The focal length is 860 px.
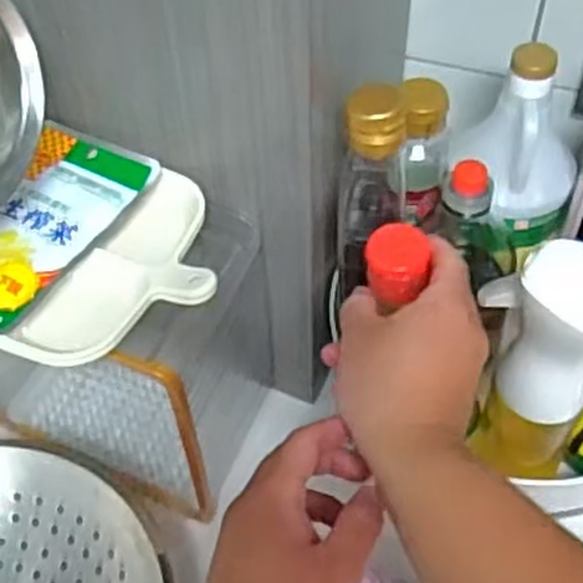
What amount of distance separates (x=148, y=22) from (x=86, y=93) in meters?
0.095

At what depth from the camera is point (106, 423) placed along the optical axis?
28.74 inches

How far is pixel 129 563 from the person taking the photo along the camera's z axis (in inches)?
22.86

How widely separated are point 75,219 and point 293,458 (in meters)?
0.212

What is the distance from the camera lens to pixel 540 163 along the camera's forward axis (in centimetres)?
59.5

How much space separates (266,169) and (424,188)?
12.3 centimetres

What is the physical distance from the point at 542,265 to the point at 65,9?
1.022 feet

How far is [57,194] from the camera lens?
0.540 m

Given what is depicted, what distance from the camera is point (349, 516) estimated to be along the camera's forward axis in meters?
0.407

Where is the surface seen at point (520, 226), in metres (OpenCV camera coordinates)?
(0.158, -0.046, 0.610)

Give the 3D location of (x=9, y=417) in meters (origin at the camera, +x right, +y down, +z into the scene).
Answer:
(-0.238, 0.104, 0.721)

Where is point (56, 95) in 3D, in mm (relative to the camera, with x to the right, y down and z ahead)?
(-159, -134, 567)

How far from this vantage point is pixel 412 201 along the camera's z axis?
0.603m

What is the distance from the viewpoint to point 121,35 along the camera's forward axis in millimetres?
495

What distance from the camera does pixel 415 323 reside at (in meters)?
0.427

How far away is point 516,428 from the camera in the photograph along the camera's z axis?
538mm
